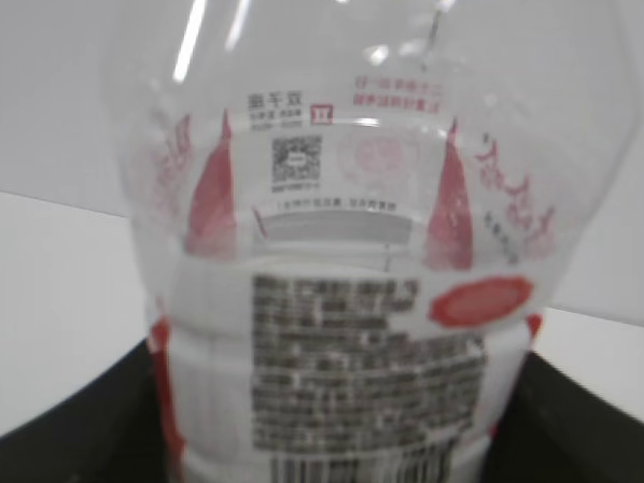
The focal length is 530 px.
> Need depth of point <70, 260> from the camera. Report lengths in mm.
about 425 millimeters
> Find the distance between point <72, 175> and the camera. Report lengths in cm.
about 48.5 centimeters
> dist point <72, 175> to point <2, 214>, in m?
about 0.067 meters
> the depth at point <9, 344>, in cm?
about 34.1 centimeters
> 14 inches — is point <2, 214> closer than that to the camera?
no
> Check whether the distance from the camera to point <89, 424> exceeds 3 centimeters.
yes
